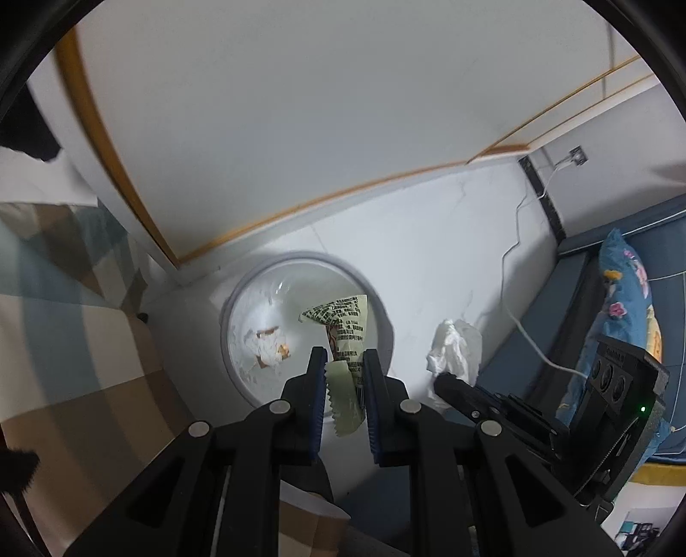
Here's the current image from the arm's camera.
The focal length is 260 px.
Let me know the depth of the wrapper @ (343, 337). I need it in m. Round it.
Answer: ~0.12 m
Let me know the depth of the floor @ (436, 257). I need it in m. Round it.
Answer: ~0.66 m
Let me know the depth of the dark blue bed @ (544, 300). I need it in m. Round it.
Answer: ~0.73 m
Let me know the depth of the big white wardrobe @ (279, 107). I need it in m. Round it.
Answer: ~0.17 m
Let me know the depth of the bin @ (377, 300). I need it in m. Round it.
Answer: ~0.34 m
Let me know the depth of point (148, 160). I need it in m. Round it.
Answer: ~0.14 m
